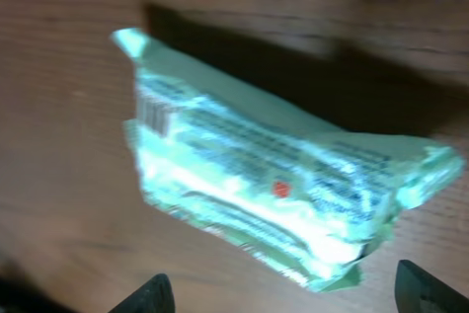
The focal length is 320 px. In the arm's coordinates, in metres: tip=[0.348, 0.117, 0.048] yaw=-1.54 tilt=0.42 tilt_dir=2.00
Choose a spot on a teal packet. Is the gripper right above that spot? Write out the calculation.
Teal packet: pixel (295, 187)
Spot straight below the gripper: (295, 250)
Offset right in the image ≈ -0.002 m
Offset up in the image ≈ 0.024 m
Image right, in the arm's axes = (cos(yaw), sin(yaw)) = (cos(-1.54), sin(-1.54)) = (0.031, -1.000)
Image up, in the arm's axes = (-sin(yaw), cos(yaw)) = (1.000, 0.031)
Move = offset right × image right + offset up × image up = -0.002 × (0.031, -1.000) + 0.024 × (1.000, 0.031) = (0.024, 0.003) m
New position = tip + move = (0.348, 0.117) + (0.024, 0.003) = (0.372, 0.120) m
Length of the move = √(0.024² + 0.003²) = 0.024 m
Lined up (within 0.02 m)? 0.024 ≥ 0.02, so no
